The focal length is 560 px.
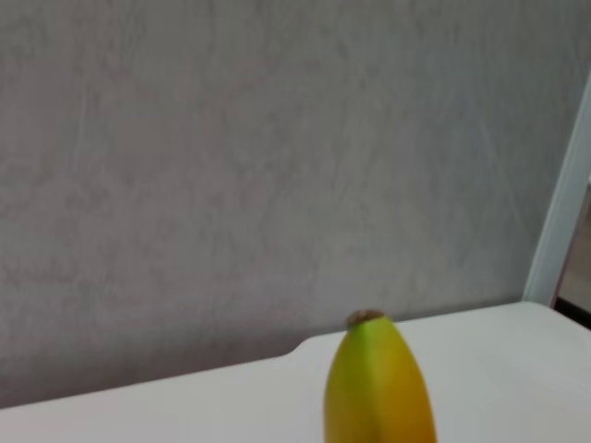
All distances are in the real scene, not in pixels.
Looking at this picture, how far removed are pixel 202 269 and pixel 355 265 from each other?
184mm

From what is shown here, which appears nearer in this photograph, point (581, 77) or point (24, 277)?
point (24, 277)

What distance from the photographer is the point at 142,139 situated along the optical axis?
18.72 inches

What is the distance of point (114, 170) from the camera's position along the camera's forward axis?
47.3 cm

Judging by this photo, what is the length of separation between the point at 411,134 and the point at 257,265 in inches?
8.62

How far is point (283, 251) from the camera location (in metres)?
0.586

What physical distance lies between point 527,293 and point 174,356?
20.28 inches

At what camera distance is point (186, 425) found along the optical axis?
479mm

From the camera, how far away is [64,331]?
19.71 inches

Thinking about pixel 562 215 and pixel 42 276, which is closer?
pixel 42 276

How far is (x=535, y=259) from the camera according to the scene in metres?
0.788

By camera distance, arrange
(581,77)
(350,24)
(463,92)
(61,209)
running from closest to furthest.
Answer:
(61,209)
(350,24)
(463,92)
(581,77)

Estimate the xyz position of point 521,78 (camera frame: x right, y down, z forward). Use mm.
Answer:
(267, -167, 653)

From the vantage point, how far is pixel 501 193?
0.710 m

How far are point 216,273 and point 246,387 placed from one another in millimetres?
112

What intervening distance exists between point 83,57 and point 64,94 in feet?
0.105

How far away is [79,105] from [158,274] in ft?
0.551

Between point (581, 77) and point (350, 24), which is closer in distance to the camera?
point (350, 24)

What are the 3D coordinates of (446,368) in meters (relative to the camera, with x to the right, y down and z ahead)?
(0.170, 0.157, 0.612)

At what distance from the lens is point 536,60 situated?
2.148 feet

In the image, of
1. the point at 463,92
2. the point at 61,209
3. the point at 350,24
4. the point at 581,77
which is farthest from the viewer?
the point at 581,77

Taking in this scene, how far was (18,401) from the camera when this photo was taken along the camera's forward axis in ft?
1.653

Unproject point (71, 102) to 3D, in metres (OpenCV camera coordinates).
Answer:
(-0.169, -0.094, 0.440)
